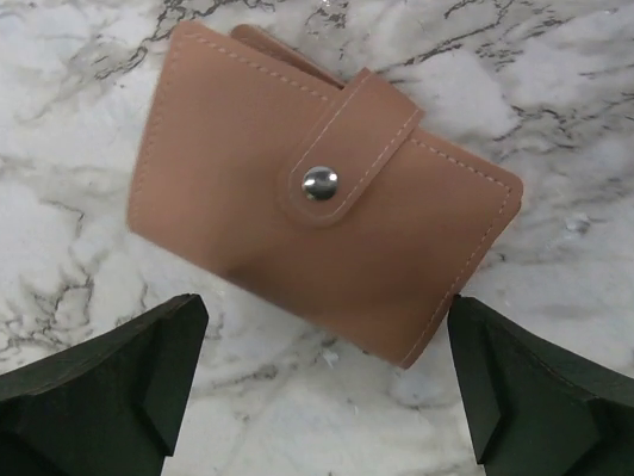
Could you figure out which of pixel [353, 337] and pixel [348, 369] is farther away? Pixel [348, 369].
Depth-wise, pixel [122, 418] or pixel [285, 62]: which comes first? Pixel [122, 418].
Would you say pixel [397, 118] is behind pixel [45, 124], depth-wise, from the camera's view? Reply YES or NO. NO.
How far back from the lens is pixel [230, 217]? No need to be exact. 14 centimetres.
